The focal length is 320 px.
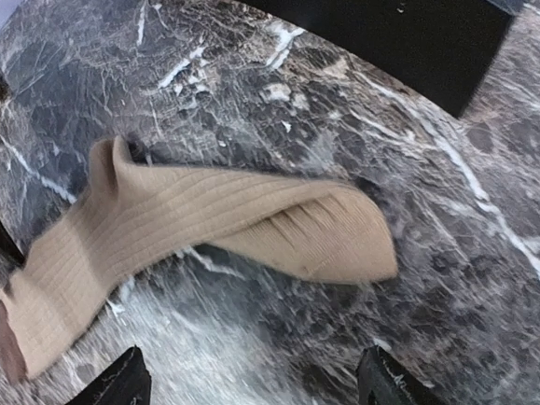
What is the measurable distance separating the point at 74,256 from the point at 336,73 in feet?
0.620

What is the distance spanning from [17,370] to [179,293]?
166mm

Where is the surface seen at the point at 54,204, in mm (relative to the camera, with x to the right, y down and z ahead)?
(-150, 1, 188)

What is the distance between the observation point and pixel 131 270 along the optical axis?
0.518 feet

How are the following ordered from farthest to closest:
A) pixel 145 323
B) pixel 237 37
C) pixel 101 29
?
pixel 101 29
pixel 237 37
pixel 145 323

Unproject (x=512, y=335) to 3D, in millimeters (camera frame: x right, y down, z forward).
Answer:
(114, 61, 111)

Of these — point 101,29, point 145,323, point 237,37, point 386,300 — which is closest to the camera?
point 386,300

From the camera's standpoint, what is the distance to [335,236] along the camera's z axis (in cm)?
13.3

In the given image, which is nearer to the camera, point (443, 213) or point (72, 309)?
point (443, 213)

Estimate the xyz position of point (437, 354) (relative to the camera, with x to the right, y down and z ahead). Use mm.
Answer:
(76, 67, 118)

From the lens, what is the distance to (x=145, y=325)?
0.498 feet

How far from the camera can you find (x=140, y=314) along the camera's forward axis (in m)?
0.154

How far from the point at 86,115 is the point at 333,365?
0.736 feet

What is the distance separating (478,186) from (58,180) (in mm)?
258

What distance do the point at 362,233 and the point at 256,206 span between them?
0.046 m

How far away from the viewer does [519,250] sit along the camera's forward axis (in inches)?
4.70

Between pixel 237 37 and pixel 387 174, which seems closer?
pixel 387 174

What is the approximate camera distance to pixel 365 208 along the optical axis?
0.132 m

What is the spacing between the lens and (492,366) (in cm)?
11.0

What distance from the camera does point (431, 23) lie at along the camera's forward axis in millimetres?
103

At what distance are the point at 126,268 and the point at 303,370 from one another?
10.5 cm

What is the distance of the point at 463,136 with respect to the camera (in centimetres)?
13.9

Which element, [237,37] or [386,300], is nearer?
[386,300]
